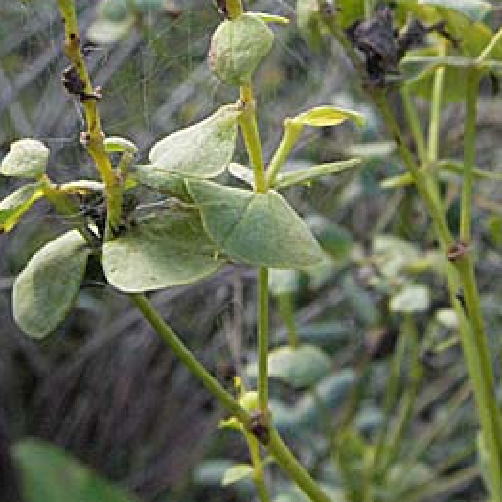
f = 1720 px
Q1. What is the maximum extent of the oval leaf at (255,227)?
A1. approximately 1.2cm

